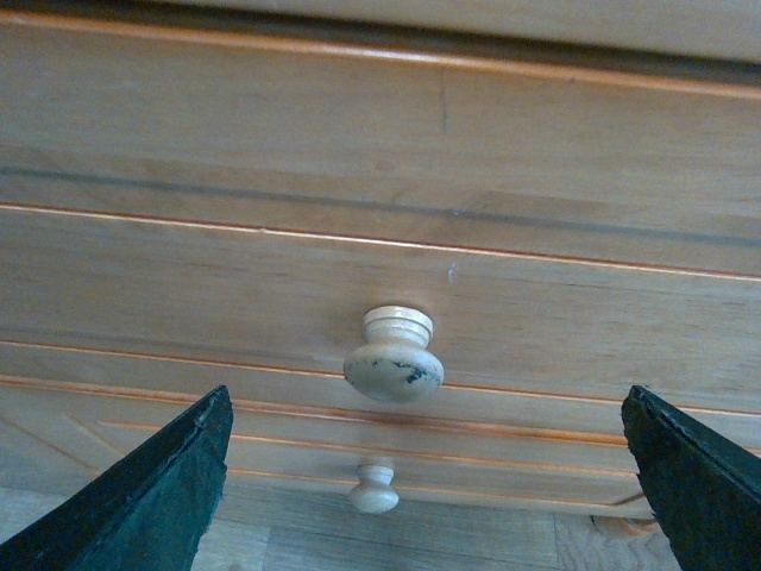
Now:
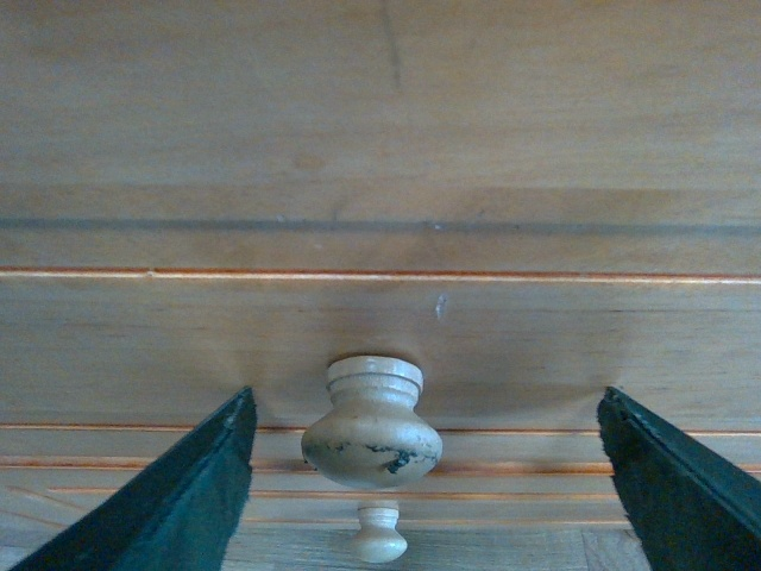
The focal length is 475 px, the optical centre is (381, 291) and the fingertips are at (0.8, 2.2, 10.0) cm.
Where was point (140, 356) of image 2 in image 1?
[232, 294]
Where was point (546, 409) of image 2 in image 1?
[522, 369]
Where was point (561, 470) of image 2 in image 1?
[535, 434]
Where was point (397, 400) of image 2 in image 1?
[415, 338]
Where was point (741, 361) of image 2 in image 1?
[663, 335]
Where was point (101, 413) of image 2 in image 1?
[180, 344]
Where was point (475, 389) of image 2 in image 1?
[470, 343]
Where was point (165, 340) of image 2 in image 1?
[255, 278]
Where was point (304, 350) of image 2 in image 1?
[351, 298]
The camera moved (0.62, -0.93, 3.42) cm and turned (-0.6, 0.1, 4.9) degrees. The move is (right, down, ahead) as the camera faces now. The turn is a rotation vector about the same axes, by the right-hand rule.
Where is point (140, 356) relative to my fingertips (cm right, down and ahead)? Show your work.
In image 1: (232, 294)
Lens distortion: small
With the camera's turn undone = (232, 294) rotated by (0.6, -0.1, -4.9) degrees = (232, 302)
Disparity in x = 232 − 140 = 92 px
Pixels from centre = 232 − 381 = -149 px
Depth = (focal length × move right − pixels from centre × move ahead) ÷ disparity = (475 × 0.62 − (-149) × 3.42) ÷ 92 = (294.5 − (-509.58)) ÷ 92 = 804.08 ÷ 92 = 8.7 cm
Right of the camera = (x − centre x) × depth ÷ focal length = (140 − 381) × 8.7 ÷ 475 = -4.4 cm
Down from the camera = (y − centre y) × depth ÷ focal length = (356 − 291) × 8.7 ÷ 475 = 1.2 cm
From the fingertips = (right, down, depth) − fingertips = (-4.4, 1.2, 8.7) − (0.8, 2.2, 10.0) = (-5.2, -1.0, -1.3) cm
Is that point where the fingertips would close? no
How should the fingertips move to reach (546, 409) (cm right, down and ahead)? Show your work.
In image 1: (522, 369)
Lens distortion: small
With the camera's turn undone = (522, 369) rotated by (0.6, -0.1, -4.9) degrees = (527, 352)
Disparity in y = 352 − 409 = -57 px
Pixels from centre = 352 − 291 = 61 px
Depth = (focal length × move down − pixels from centre × move ahead) ÷ disparity = (475 × (-0.93) − 61 × 3.42) ÷ (-57) = (-441.75 − 208.62) ÷ (-57) = -650.37 ÷ (-57) = 11.4 cm
Right of the camera = (x − centre x) × depth ÷ focal length = (546 − 381) × 11.4 ÷ 475 = 4.0 cm
Down from the camera = (y − centre y) × depth ÷ focal length = (409 − 291) × 11.4 ÷ 475 = 2.8 cm
From the fingertips = (right, down, depth) − fingertips = (4.0, 2.8, 11.4) − (0.8, 2.2, 10.0) = (3.2, 0.6, 1.4) cm
Is that point where the fingertips would close? maybe
